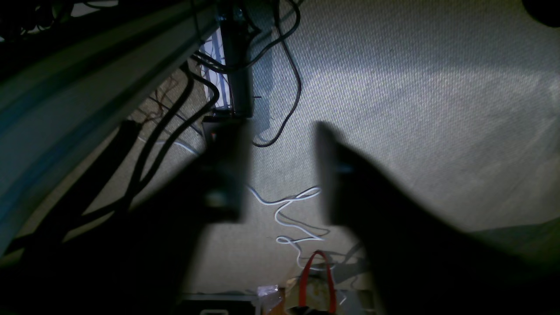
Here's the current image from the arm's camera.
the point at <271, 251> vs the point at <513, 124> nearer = point at <513, 124>
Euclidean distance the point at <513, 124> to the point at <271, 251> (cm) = 97.1
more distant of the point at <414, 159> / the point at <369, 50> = point at <414, 159>
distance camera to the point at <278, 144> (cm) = 72.6
